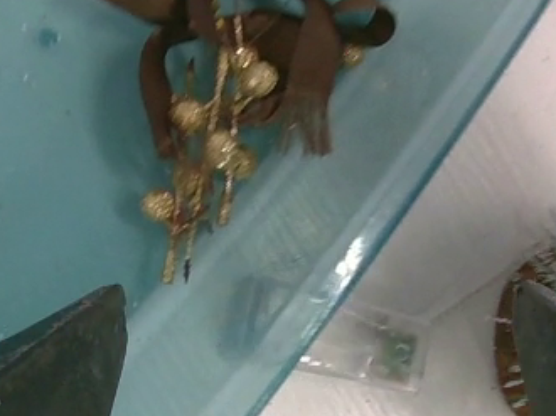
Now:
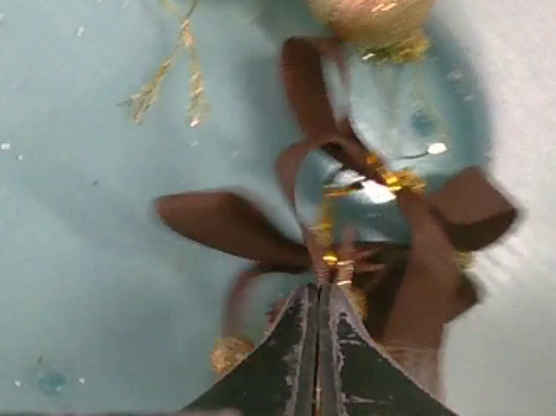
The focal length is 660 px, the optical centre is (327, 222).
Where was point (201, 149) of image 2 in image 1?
out of view
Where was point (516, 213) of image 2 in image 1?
[395, 28]
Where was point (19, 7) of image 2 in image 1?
out of view
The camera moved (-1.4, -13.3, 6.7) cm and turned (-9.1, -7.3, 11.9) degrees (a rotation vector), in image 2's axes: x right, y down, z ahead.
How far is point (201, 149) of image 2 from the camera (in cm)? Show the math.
Match in image 1: out of view, so can't triangulate
Estimated depth: about 19.2 cm
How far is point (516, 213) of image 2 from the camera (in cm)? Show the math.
Match in image 1: (395, 28)
Lens distortion: small
With the camera's turn undone = (395, 28) rotated by (9.1, 7.3, -11.9) degrees = (432, -117)
Shift in y = -117 - 213 = -330 px
Pixels from centre = -117 - 222 = -339 px
Depth = (focal length * move down - pixels from centre * move ahead) / shift = (660 * (-13.3) - (-339) * 6.7) / (-330) = (-8778 - (-2271.3)) / (-330) = -6506.7 / (-330) = 19.7 cm
